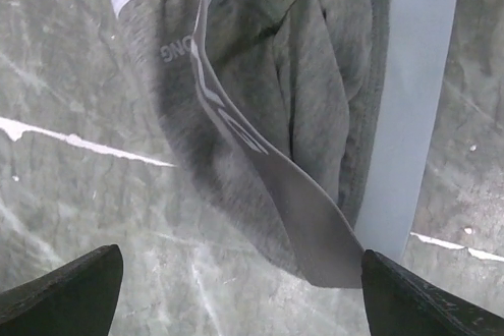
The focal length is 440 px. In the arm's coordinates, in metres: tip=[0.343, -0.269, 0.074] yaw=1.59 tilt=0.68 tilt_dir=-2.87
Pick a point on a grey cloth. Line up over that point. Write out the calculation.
Grey cloth: pixel (299, 11)
Going straight down, the gripper lands at: (262, 228)
Error right in the image ≈ 0.012 m
Error up in the image ≈ 0.088 m
Image right, in the arm's axes = (cos(yaw), sin(yaw)) = (cos(1.59), sin(1.59)) = (-0.019, 1.000)
Image up, in the arm's axes = (-sin(yaw), cos(yaw)) = (-1.000, -0.019)
Move = error right × image right + error up × image up = 0.012 × (-0.019, 1.000) + 0.088 × (-1.000, -0.019) = (-0.088, 0.010) m
New position = tip + move = (0.343, -0.269) + (-0.088, 0.010) = (0.255, -0.259) m
Length of the move = √((-0.088)² + 0.010²) = 0.089 m
Lined up to begin with (within 0.02 m)? 0.089 ≥ 0.02, so no
